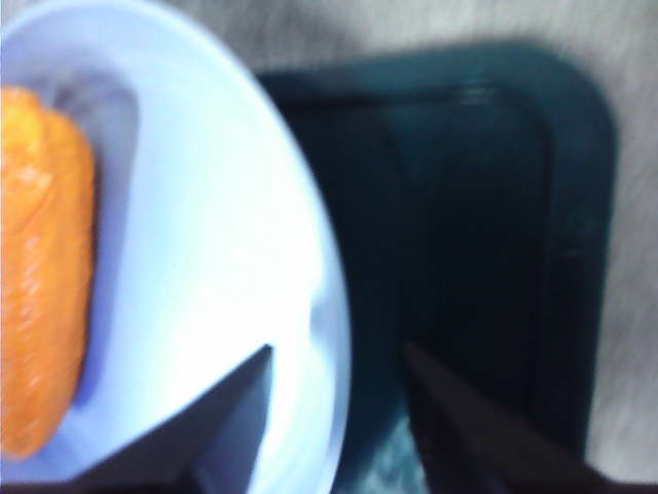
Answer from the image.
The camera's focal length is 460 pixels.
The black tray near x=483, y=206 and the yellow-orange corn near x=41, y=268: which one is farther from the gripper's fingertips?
the yellow-orange corn
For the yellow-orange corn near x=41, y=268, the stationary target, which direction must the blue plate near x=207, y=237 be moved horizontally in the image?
left
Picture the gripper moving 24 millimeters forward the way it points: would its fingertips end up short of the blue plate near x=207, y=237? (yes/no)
yes
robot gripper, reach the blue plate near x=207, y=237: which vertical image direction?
up
